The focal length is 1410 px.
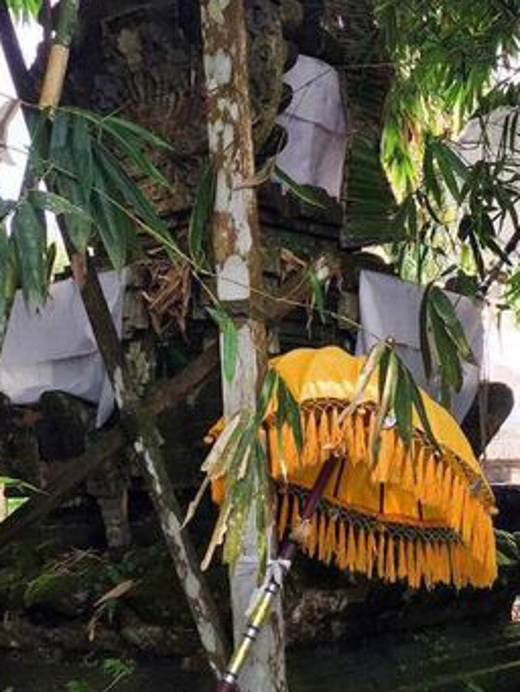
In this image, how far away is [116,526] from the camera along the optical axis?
13.7 feet

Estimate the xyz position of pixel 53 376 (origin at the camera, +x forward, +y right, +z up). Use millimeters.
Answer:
(4287, -608, -86)

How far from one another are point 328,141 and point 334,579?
1327 mm

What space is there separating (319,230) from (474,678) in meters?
1.47

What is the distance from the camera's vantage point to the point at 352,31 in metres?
4.56

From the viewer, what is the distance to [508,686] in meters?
4.58

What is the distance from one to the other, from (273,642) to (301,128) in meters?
1.66

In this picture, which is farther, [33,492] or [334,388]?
[33,492]

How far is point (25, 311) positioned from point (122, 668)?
1107 millimetres

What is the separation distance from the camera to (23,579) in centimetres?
420

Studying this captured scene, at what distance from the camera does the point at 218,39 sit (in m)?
3.44

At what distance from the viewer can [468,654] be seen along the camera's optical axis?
4558mm

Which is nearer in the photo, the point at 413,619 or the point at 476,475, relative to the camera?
the point at 476,475

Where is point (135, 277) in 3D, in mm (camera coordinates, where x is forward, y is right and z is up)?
(4168, -363, 204)

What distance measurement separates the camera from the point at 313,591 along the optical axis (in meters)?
3.99

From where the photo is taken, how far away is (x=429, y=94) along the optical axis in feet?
17.3

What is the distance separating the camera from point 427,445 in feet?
11.2

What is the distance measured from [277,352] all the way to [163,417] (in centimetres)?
38

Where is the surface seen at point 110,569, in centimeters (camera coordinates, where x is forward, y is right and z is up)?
(405, -41, -61)

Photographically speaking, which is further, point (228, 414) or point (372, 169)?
point (372, 169)

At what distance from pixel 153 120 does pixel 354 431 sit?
138 cm
